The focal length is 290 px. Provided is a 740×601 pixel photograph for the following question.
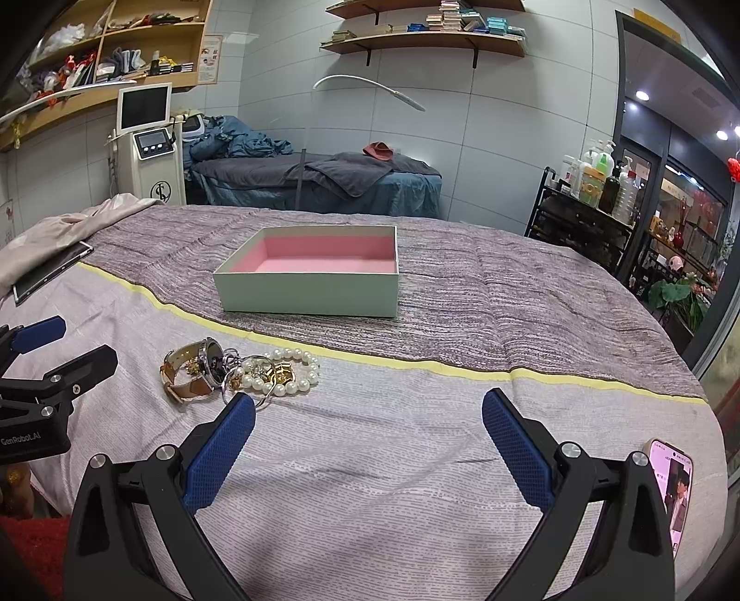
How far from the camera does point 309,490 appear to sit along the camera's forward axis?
13.5 centimetres

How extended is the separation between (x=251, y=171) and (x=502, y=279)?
132.1cm

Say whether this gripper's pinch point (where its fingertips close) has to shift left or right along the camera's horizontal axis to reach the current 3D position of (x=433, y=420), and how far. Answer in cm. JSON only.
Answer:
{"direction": "right", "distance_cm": 4.2}

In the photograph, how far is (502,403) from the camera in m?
0.094

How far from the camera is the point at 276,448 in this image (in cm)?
15.9

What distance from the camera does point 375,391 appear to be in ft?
0.670

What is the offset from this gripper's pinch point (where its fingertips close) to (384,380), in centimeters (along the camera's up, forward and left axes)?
(-1.7, 8.5, -1.0)

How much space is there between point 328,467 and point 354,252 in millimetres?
307

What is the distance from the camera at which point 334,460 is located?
0.148 meters

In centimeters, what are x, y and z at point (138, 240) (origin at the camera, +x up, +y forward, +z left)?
(14.9, 43.2, 48.3)

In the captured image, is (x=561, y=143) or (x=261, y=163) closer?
(x=561, y=143)

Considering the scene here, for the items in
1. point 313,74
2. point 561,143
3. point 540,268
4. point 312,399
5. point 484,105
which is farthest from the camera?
point 313,74

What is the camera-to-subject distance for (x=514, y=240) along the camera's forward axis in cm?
46.9

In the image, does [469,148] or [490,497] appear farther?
[469,148]

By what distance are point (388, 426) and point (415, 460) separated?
0.032 meters

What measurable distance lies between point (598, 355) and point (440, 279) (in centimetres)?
22.1

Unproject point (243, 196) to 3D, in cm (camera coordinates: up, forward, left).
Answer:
(57.4, 123.9, 63.0)

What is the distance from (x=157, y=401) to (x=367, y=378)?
172 mm

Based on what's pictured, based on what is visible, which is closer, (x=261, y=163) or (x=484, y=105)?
(x=484, y=105)

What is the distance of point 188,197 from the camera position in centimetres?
155.6

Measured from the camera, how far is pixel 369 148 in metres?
0.958

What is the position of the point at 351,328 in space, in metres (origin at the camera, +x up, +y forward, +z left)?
(-0.017, 0.271, 0.017)

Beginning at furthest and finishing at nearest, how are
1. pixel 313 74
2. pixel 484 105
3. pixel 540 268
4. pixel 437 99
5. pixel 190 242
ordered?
pixel 313 74, pixel 437 99, pixel 484 105, pixel 190 242, pixel 540 268

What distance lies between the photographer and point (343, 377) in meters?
0.219

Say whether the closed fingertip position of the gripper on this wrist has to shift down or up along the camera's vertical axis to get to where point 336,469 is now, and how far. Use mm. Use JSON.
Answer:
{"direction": "down", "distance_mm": 54}

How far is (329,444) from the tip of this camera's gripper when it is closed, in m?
0.064

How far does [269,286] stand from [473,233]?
39.8 centimetres
